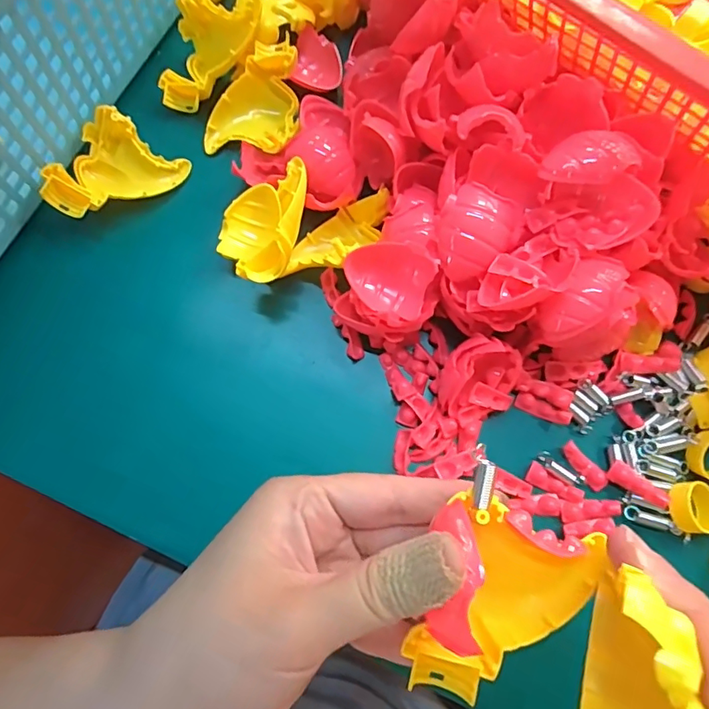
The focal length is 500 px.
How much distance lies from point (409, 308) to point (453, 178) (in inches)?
2.66

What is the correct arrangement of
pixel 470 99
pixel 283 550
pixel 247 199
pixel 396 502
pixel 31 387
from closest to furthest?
pixel 283 550
pixel 396 502
pixel 470 99
pixel 247 199
pixel 31 387

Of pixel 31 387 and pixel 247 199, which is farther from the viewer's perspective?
pixel 31 387

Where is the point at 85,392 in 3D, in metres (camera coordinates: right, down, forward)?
(-0.209, 0.030, 0.387)

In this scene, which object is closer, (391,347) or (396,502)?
(396,502)

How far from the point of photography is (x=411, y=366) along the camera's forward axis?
0.283 metres

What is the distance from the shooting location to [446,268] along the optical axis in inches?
9.86

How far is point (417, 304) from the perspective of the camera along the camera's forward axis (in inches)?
10.20

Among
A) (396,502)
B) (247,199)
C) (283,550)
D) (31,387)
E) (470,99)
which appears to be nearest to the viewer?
(283,550)

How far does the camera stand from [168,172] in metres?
0.310

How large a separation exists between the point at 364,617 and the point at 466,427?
13.3 centimetres

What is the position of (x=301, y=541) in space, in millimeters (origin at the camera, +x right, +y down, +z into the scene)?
(-19, 66, 176)

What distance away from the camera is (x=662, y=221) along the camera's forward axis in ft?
0.877

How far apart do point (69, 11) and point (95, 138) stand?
6.5cm

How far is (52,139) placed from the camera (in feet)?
0.936

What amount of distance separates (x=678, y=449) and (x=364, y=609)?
20.5 centimetres

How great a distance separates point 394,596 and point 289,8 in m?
0.334

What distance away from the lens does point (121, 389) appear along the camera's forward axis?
1.342 feet

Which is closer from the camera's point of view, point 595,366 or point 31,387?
point 595,366

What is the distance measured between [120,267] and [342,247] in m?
0.185

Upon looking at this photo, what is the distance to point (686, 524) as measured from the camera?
25.3cm

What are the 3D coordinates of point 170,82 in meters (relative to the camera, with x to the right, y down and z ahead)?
(-0.116, -0.172, 0.315)

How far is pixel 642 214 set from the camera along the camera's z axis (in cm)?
22.9
